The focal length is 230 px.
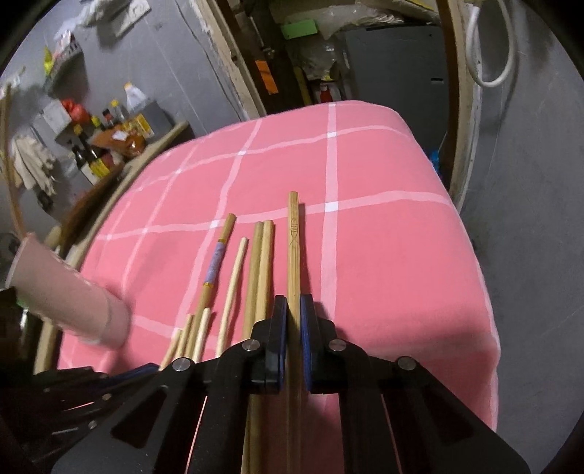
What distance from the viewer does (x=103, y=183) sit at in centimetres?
40.6

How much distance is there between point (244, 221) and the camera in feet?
0.616

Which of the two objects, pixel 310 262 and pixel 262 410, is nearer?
pixel 262 410

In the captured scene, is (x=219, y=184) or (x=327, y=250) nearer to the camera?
(x=327, y=250)

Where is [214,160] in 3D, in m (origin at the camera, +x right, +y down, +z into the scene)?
(-0.099, -0.109, 0.269)

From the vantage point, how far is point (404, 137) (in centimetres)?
19.5

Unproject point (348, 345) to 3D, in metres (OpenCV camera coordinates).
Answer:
(0.022, 0.039, 0.078)

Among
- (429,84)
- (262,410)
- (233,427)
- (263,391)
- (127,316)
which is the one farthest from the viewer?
(429,84)

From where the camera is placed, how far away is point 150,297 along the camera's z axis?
175 mm

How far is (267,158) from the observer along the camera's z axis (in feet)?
0.757

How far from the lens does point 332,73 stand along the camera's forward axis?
117.9 cm

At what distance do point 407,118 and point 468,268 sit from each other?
3.457 feet

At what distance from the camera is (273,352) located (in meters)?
0.077

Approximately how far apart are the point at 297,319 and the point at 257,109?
70.6 cm

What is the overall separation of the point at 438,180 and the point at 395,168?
4.2 centimetres

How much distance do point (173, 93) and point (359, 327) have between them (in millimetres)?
833

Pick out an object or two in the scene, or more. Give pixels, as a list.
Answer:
- purple band (215,263)
- cup (73,303)

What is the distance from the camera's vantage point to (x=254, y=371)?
7.0 cm
